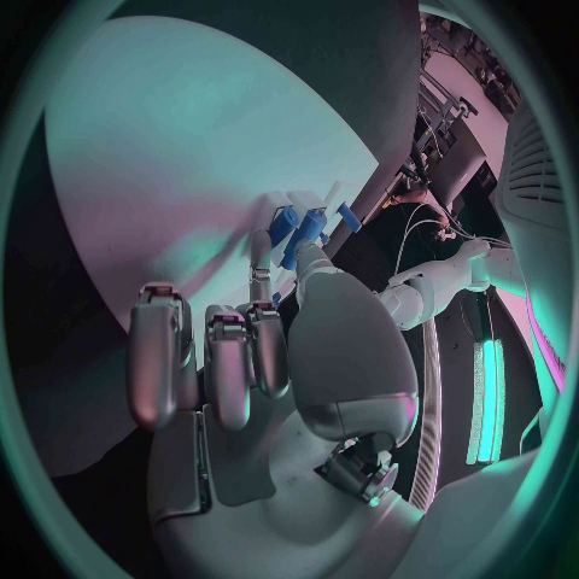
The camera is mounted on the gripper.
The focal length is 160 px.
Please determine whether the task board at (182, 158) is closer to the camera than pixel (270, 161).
yep
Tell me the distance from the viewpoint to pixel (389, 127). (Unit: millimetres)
164 millimetres
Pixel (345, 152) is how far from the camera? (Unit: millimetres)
136 millimetres
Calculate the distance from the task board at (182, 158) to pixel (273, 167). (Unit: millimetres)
57 millimetres
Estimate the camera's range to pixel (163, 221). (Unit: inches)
2.4 inches
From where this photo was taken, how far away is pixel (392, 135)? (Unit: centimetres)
19.6 centimetres
